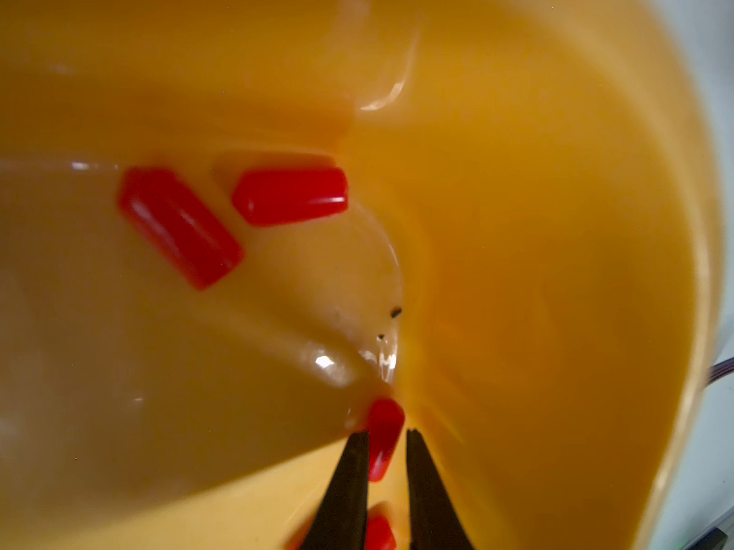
What's the straight distance from the spot at (397, 245) over to the spot at (419, 486), in cm? Just the number. 5.7
Under 20 centimetres from the camera, the spot at (397, 245)? yes
How far does the camera sit from the spot at (348, 338), in cm? Just the number. 9.2
